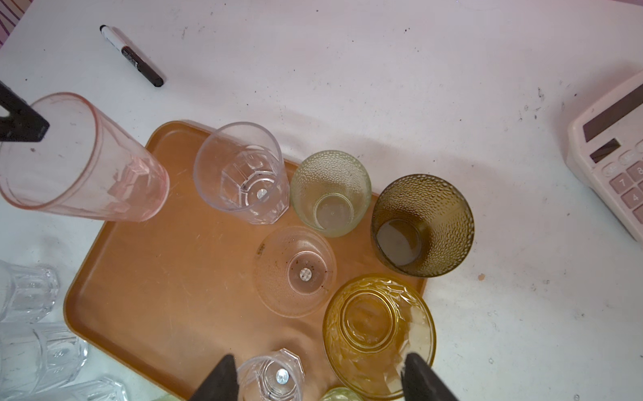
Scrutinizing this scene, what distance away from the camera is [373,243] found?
0.722ft

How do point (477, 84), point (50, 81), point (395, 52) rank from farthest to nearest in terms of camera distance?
point (50, 81)
point (395, 52)
point (477, 84)

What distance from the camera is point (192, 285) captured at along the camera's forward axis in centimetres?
31.0

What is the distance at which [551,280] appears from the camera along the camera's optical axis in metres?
0.28

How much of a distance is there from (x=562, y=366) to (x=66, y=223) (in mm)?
592

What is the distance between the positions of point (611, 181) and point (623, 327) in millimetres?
134

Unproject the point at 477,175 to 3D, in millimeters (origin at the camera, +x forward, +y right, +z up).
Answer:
(320, 180, 26)

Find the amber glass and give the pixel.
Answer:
[376, 333]

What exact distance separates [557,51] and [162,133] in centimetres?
51.6

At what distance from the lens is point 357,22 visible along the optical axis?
39.5 centimetres

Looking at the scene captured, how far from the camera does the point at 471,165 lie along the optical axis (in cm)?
32.3

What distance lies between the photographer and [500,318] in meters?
0.28

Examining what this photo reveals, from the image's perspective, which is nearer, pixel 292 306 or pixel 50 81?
pixel 292 306

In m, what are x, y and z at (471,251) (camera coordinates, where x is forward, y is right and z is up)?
(0.297, 0.163, -0.053)

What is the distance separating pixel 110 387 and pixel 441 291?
0.37m

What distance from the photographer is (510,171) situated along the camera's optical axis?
1.042ft

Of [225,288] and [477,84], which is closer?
[225,288]

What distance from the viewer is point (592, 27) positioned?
359mm
